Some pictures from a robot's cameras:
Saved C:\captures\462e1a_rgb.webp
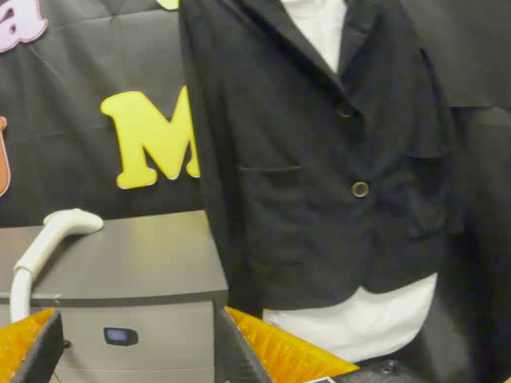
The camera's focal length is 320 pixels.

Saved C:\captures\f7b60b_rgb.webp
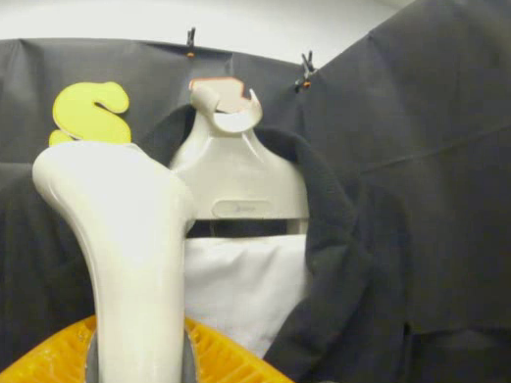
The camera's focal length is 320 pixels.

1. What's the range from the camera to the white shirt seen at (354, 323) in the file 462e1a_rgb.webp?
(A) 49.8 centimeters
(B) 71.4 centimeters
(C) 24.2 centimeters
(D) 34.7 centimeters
A
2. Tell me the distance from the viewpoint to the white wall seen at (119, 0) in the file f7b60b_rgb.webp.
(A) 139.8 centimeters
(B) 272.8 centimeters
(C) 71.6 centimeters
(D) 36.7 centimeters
C
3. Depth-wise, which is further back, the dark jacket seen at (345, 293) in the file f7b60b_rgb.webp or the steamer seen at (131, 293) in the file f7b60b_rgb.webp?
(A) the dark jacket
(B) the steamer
A
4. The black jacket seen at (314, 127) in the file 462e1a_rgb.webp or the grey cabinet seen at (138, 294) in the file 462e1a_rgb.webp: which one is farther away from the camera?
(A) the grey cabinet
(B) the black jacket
B
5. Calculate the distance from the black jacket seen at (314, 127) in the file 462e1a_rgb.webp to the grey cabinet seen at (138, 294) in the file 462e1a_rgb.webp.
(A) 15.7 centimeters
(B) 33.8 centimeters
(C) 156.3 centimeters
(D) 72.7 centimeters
B
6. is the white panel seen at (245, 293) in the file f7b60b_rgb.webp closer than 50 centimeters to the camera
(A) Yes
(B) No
A
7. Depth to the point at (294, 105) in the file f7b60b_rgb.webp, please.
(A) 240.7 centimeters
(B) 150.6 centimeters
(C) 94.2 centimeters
C
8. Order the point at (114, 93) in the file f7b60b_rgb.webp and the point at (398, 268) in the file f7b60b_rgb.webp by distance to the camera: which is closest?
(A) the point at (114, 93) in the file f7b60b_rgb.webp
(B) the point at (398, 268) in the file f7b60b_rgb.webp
B
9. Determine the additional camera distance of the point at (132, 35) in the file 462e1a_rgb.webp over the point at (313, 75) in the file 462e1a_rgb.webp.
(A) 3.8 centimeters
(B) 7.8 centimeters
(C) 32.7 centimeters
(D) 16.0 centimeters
C
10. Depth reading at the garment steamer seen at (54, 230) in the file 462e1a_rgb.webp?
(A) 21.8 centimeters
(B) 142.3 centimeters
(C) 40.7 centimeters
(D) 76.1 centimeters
C
